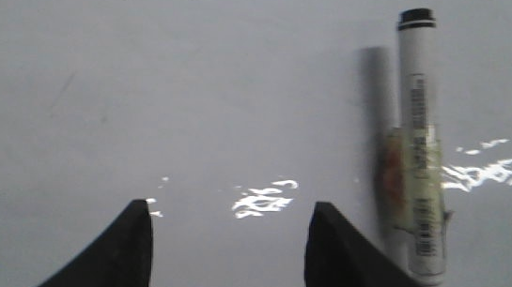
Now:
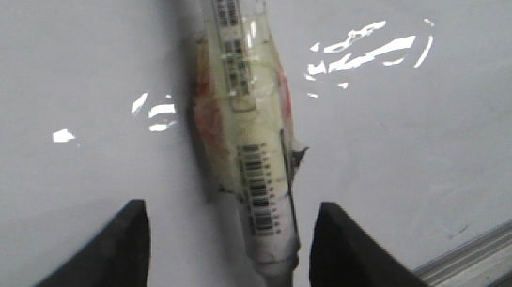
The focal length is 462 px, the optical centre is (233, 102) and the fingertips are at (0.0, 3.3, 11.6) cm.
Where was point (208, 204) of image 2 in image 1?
[382, 239]
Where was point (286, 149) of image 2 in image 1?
[442, 207]
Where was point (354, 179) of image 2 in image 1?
[480, 244]
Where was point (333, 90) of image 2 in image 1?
[468, 180]
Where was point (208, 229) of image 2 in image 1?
[382, 252]
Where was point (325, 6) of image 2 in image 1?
[467, 124]
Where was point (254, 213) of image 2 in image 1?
[419, 241]
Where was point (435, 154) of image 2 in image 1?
out of view
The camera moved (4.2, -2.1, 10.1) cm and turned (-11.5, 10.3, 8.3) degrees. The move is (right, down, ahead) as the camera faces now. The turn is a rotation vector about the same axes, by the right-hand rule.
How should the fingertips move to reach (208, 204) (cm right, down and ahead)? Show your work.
Same point in image 1: (382, 239)
Lens distortion: small
Corrected for the turn = (382, 239) rotated by (11.5, -10.3, -8.3) degrees = (301, 124)
Disparity in x = 301 − 208 = 93 px
Pixels from centre = 301 − 233 = 68 px
Depth = (focal length × move right − pixels from centre × move ahead) / disparity = (462 × 4.2 − 68 × 10.1) / 93 = (1940.4 − 686.8) / 93 = 1253.6 / 93 = 13.5 cm
Right of the camera = (x − centre x) × depth / focal length = (208 − 233) × 13.5 / 462 = -0.7 cm
Down from the camera = (y − centre y) × depth / focal length = (204 − 102) × 13.5 / 462 = 3.0 cm
From the fingertips = (right, down, depth) − fingertips = (-0.7, 3.0, 13.5) − (0.0, 3.3, 11.6) = (-0.7, -0.3, 1.9) cm
Would closing now pinch that exact spot? no
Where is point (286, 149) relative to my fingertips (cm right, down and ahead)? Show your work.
Same point in image 1: (442, 207)
Lens distortion: too large to triangulate
Estimated depth ≈ 12.3 cm
Right of the camera = (x − centre x) × depth / focal length = (286 − 233) × 12.3 / 462 = 1.4 cm
Down from the camera = (y − centre y) × depth / focal length = (149 − 102) × 12.3 / 462 = 1.3 cm
From the fingertips = (right, down, depth) − fingertips = (1.4, 1.3, 12.3) − (0.0, 3.3, 11.6) = (1.4, -2.0, 0.7) cm
Would closing now pinch that exact spot? maybe
